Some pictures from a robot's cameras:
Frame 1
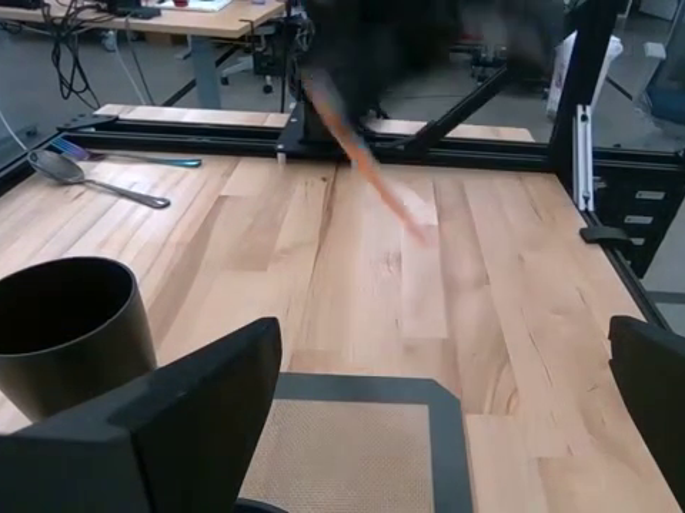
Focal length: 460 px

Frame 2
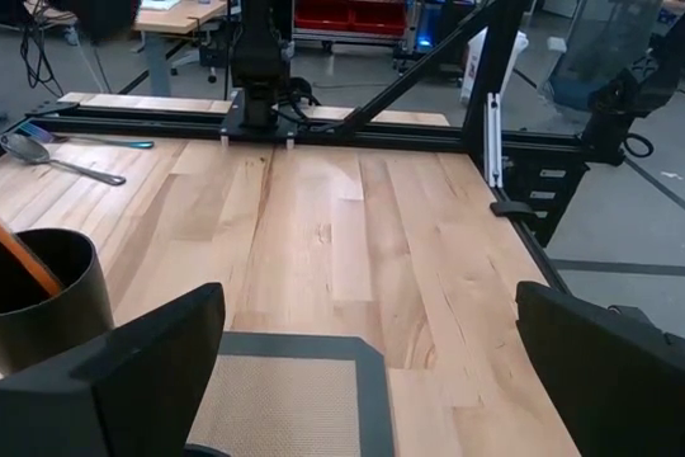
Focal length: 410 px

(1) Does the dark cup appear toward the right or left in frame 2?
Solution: Left.
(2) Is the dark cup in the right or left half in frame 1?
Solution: Left.
